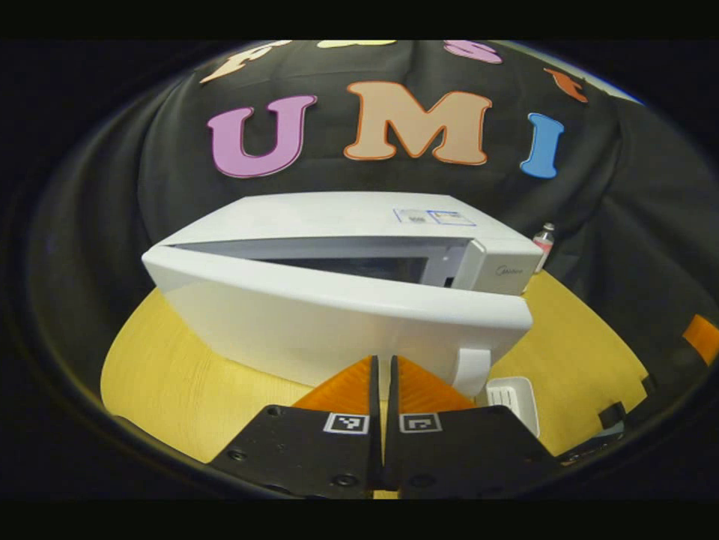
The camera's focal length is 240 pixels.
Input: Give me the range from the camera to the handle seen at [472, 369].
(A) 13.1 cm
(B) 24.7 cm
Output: A
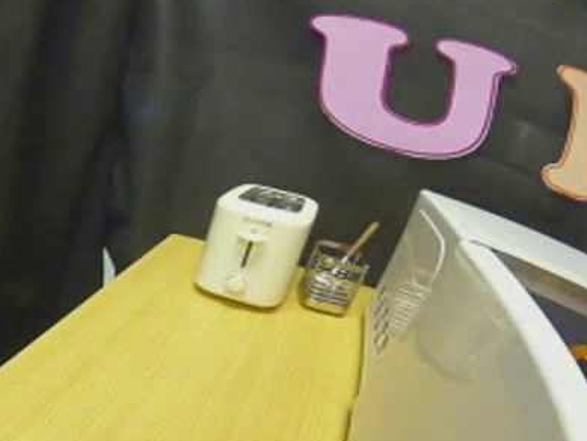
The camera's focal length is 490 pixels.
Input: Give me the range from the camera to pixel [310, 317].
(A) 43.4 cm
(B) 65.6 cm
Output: B
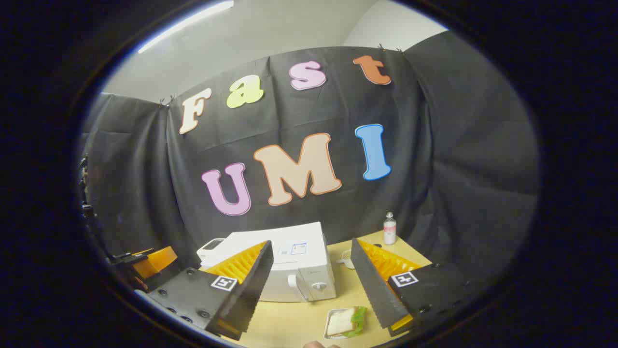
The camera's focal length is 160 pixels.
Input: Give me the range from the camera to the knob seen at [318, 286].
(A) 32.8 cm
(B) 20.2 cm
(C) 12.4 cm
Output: A
